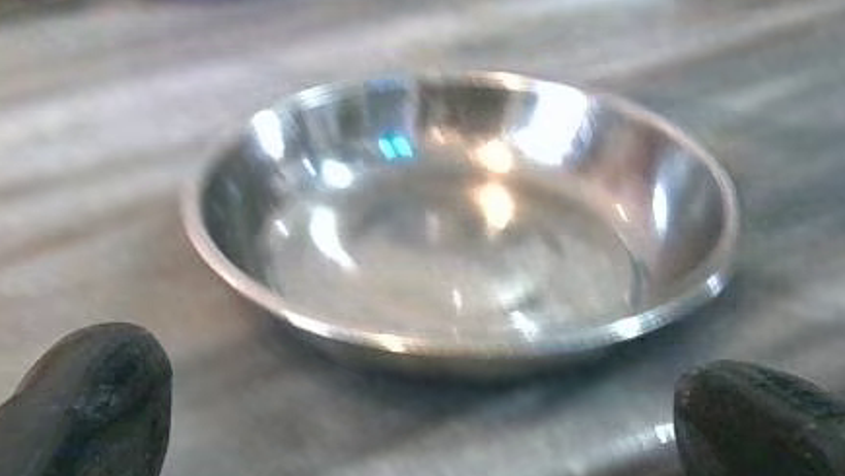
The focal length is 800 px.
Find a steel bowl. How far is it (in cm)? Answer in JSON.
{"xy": [476, 222], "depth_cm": 25.6}
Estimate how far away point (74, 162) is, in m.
0.307
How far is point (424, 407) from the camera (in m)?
0.196
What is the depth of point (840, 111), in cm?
31.6
